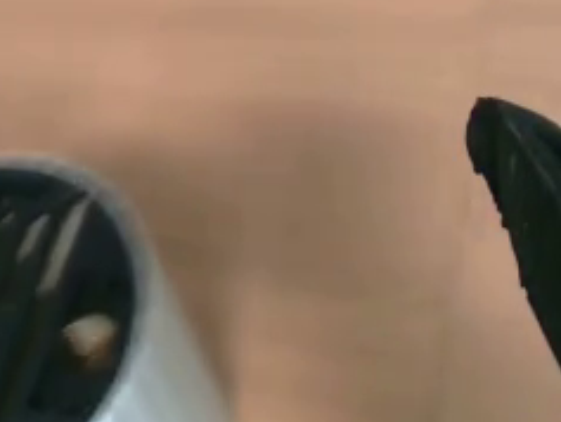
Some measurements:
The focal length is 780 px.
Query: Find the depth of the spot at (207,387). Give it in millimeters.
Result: 372 mm.
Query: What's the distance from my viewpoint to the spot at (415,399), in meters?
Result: 0.442 m.
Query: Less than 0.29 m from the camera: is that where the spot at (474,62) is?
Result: No.
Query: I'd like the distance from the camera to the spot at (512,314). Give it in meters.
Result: 0.464 m.
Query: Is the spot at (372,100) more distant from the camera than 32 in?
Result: No.
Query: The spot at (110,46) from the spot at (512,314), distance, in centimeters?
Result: 37.5 cm.
